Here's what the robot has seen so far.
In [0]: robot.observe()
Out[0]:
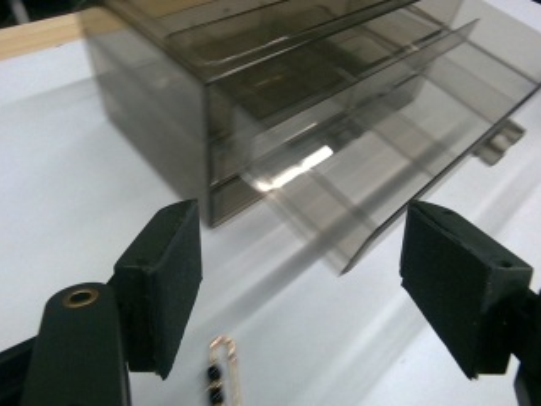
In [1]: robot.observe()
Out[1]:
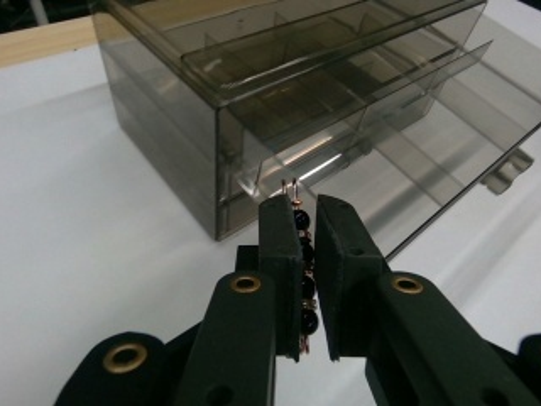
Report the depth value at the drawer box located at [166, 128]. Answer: About 0.209 metres.
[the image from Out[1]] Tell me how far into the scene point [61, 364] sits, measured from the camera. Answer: About 0.183 metres.
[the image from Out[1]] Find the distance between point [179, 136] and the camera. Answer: About 0.198 metres.
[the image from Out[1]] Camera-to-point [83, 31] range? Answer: About 0.365 metres.
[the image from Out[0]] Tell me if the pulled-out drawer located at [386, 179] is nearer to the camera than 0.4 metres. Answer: Yes.
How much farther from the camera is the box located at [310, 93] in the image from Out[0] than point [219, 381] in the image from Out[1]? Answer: 0.163 metres.
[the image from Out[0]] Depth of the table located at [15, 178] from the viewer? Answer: About 0.240 metres.
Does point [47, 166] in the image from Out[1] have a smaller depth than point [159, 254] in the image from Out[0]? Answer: No.
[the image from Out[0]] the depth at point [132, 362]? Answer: About 0.073 metres.
